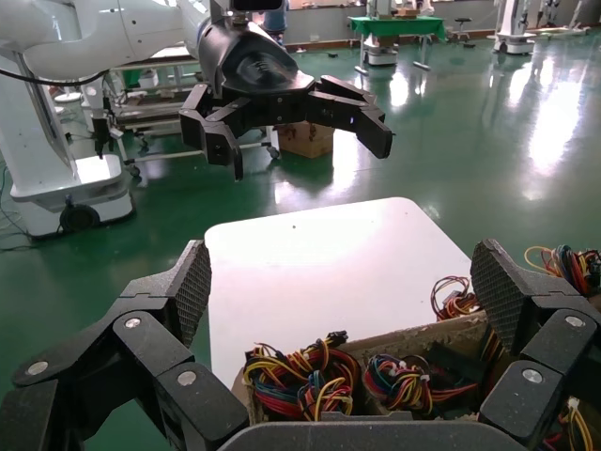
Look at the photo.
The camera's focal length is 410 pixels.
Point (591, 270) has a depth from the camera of 15.6 in.
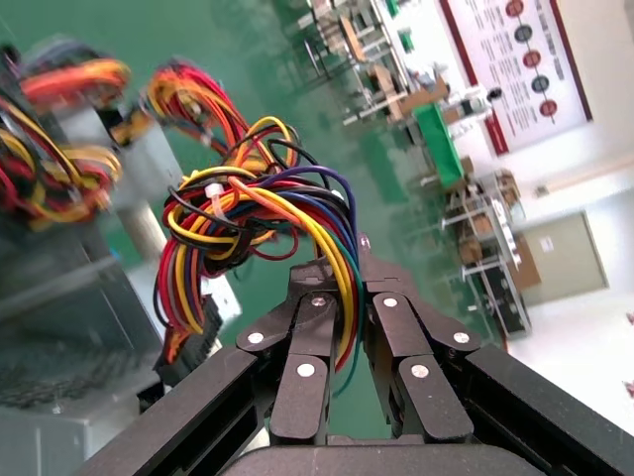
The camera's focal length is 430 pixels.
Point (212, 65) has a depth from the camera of 97.4 in.
